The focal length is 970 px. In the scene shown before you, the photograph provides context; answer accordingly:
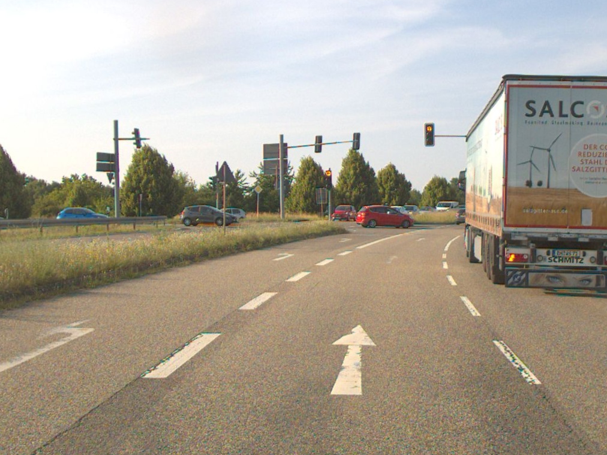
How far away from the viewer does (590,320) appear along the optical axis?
547 inches

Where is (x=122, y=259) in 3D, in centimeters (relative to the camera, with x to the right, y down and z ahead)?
(-400, 67, 2178)

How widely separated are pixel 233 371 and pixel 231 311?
543cm

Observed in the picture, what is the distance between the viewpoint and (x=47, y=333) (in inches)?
471

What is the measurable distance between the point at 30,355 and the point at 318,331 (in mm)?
3733

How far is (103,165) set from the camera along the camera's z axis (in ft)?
228

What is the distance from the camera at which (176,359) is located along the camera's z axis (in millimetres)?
10070

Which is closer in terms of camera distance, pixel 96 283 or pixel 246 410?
pixel 246 410

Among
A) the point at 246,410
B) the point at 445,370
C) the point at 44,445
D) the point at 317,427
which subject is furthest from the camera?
the point at 445,370

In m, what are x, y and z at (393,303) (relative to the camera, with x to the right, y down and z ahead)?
(1.51, 1.20, 16.21)

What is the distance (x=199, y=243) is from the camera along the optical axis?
30.0 m

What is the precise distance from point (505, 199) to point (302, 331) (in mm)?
6971

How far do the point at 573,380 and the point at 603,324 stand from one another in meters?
4.91

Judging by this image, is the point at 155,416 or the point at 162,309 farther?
the point at 162,309

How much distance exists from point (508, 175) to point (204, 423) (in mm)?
12120

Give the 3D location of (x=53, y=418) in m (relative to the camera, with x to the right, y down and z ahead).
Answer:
(-1.83, 1.34, 7.23)

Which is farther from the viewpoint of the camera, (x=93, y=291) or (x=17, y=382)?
(x=93, y=291)

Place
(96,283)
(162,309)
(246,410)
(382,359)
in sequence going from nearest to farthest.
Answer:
(246,410) < (382,359) < (162,309) < (96,283)

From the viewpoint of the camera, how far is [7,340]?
11.3 meters

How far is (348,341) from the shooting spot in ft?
37.4

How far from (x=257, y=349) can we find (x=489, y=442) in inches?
182

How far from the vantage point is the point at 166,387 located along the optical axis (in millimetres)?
8528

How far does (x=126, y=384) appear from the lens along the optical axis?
28.3 ft
